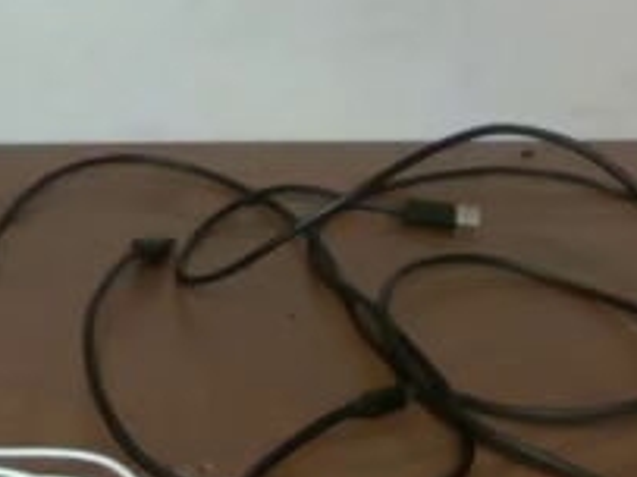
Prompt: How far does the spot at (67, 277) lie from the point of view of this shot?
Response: Roughly 46 centimeters.

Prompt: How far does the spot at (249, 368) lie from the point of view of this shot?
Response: Roughly 42 centimeters.

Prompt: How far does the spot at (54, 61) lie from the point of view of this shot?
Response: Roughly 58 centimeters.

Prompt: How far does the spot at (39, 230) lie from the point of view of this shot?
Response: Roughly 50 centimeters.

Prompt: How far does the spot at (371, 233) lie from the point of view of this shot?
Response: Roughly 54 centimeters.

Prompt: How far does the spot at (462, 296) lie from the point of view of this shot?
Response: Roughly 50 centimeters.

